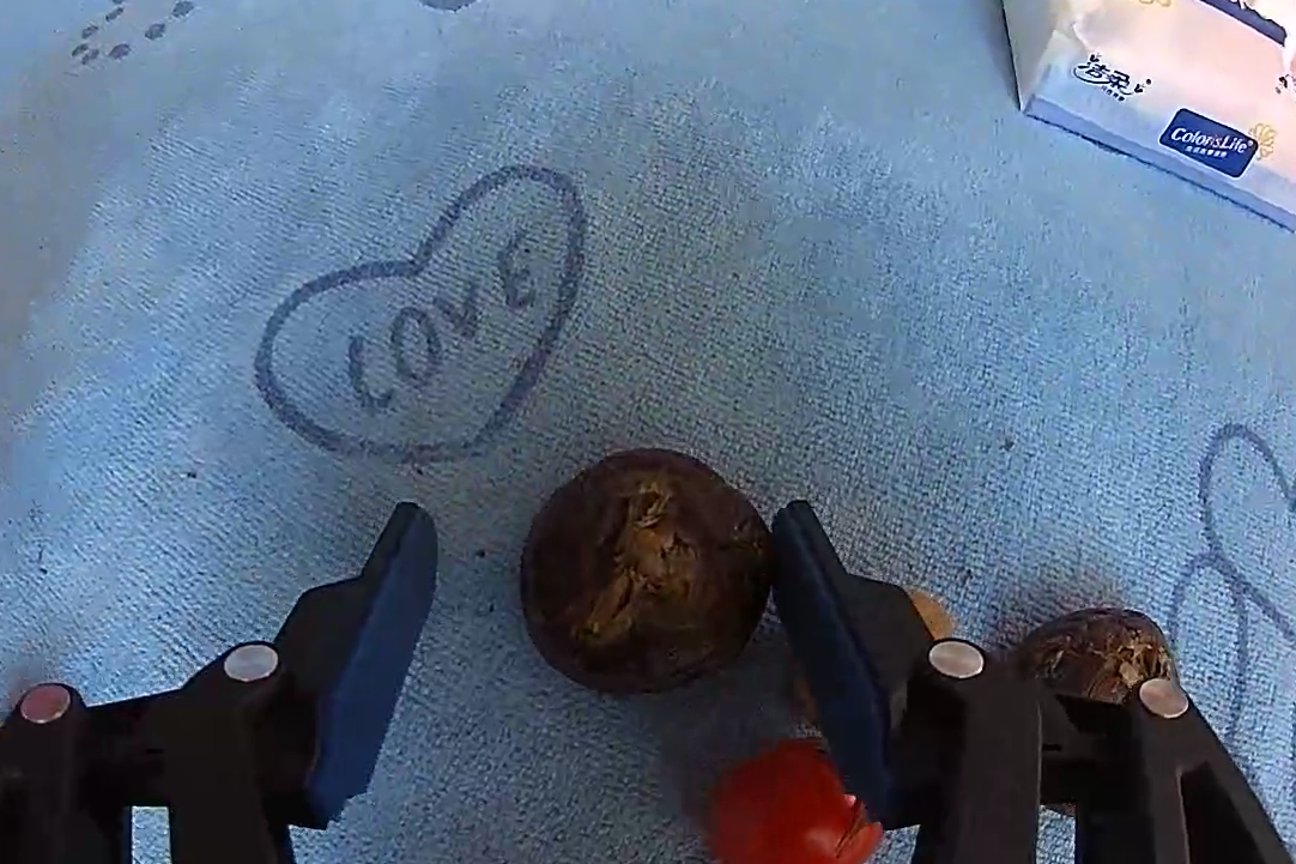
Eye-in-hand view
Set the gripper width for the dark brown round fruit at (648, 563): how wide is it? A rough figure will do. Spell it out. thirty-nine millimetres
I'd like the distance from the camera to the tissue pack at (1160, 44). A rough figure will do. Spell it out. one hundred fifty-four millimetres
